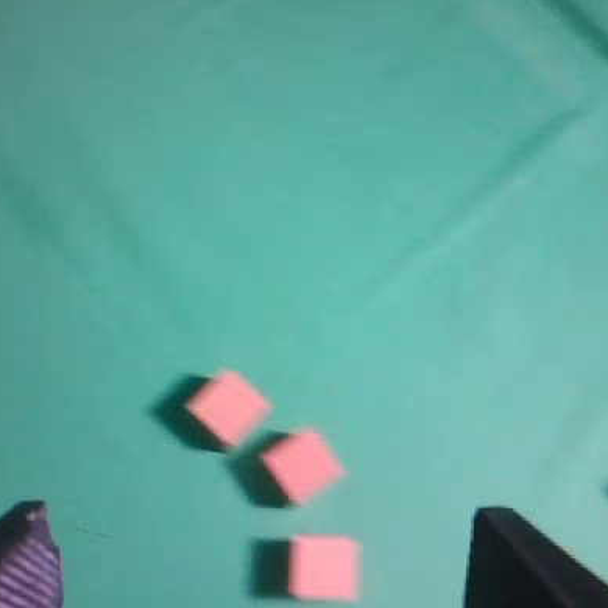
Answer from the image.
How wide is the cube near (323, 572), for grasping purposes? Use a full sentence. From the image, the width of the cube near (323, 572) is estimated at 3.5 centimetres.
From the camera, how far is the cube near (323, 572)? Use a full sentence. The distance between the camera and the cube near (323, 572) comes out to 38.6 centimetres.
